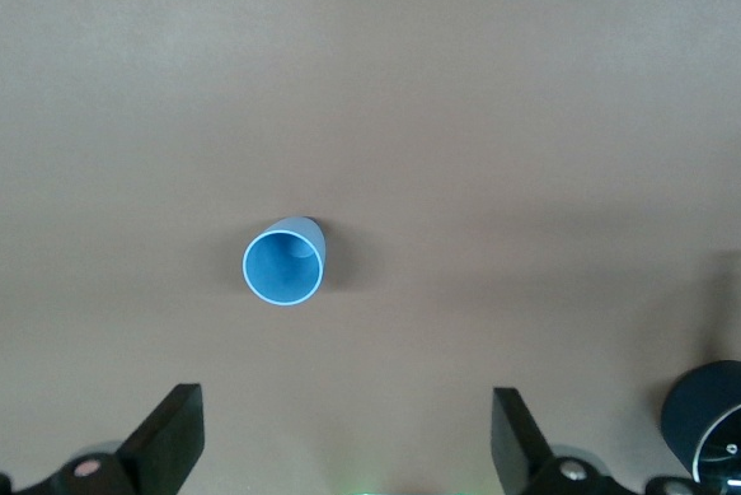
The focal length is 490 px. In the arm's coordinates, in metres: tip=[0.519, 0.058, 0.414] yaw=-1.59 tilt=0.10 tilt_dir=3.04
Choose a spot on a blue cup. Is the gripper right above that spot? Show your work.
Blue cup: at (284, 261)
Going straight down, the gripper lands at: (374, 192)
Gap right in the image ≈ -0.104 m
Gap up in the image ≈ -0.073 m
Image right, in the arm's axes = (cos(yaw), sin(yaw)) = (cos(-1.59), sin(-1.59)) = (-0.019, -1.000)
Image up, in the arm's axes = (-sin(yaw), cos(yaw)) = (1.000, -0.019)
Move = gap right · image right + gap up · image up = -0.104 · (-0.019, -1.000) + (-0.073) · (1.000, -0.019) = (-0.071, 0.105) m
New position = tip + move = (0.519, 0.058) + (-0.071, 0.105) = (0.448, 0.163) m
Distance to move = √((-0.071)² + 0.105²) = 0.127 m
Lined up (within 0.02 m)? 0.127 ≥ 0.02, so no
